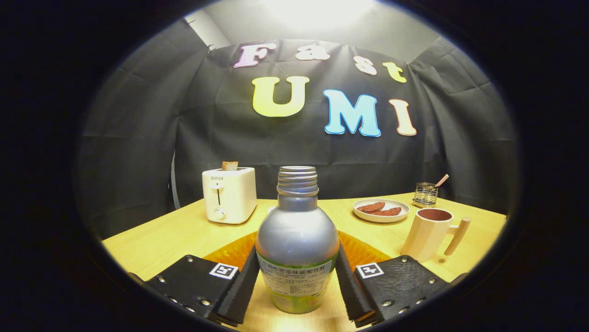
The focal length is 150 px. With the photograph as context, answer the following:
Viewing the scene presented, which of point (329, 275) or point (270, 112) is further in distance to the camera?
point (270, 112)

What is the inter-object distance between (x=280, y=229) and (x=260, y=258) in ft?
0.117

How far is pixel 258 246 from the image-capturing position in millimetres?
97

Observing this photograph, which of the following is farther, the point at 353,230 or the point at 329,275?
the point at 353,230

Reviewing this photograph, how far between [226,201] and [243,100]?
0.617m

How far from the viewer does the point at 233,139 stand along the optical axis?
2.224 feet

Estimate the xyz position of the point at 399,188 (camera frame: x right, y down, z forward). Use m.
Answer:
(0.608, 0.113, 0.755)

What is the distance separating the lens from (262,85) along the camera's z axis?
0.673m

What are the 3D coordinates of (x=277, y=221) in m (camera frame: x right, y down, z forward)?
(-0.015, 0.039, 0.098)

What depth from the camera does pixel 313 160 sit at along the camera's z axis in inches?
27.79

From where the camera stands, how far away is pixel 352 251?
0.098 m

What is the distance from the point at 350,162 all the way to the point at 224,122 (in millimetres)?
678

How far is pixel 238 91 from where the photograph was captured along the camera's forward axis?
66.4 centimetres

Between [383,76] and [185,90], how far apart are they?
1344 mm

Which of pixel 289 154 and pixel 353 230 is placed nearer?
pixel 353 230

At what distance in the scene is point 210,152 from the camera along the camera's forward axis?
0.674 m

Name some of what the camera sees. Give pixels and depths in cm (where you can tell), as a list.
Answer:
- orange coaster (230,252): 9.3 cm
- cup (430,233)

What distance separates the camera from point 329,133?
70.5cm
